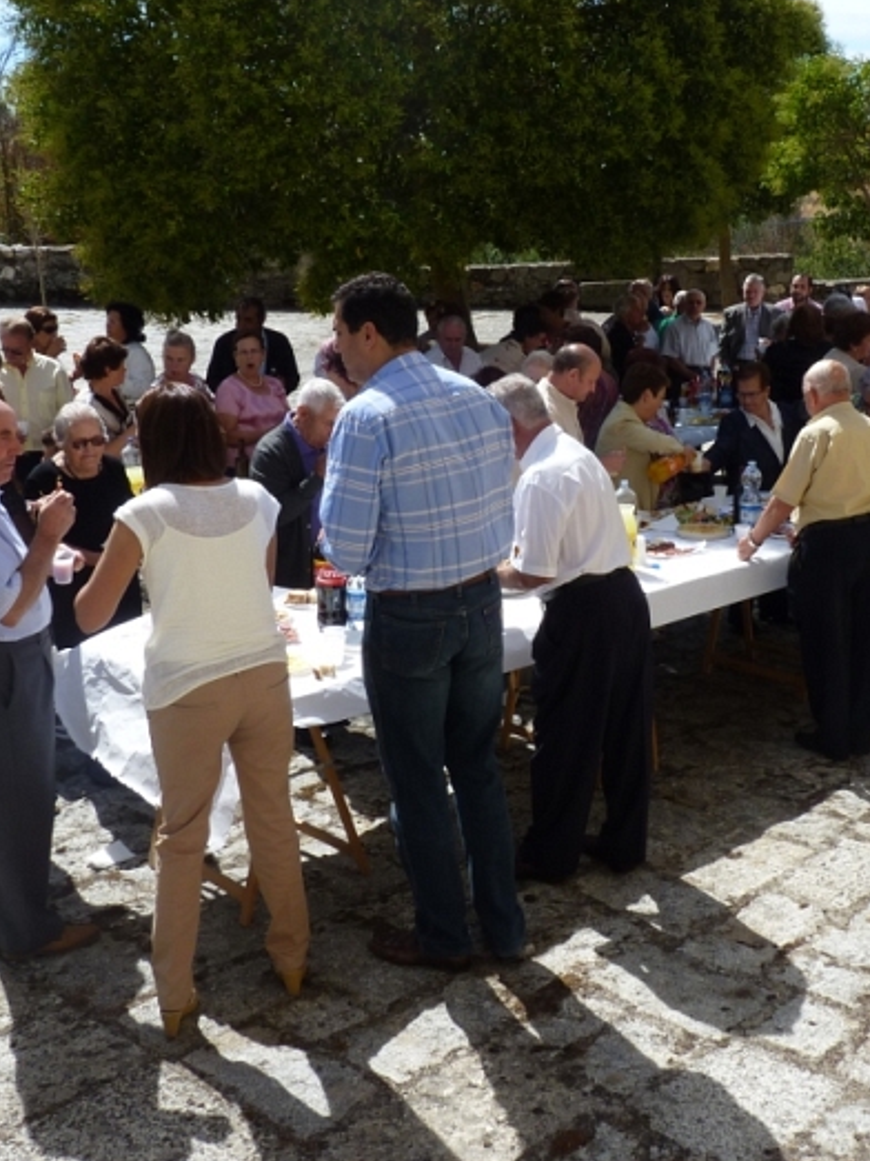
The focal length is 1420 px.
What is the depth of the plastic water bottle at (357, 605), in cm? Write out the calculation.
Edges: (358, 575), (357, 628)
Real size ≈ 18.6 cm
Size in the image = √((358 − 357)² + (628 − 575)²) = 53 px
Distance = focal length × real size / size in the image = 1420 × 18.6 / 53 = 498.3 cm
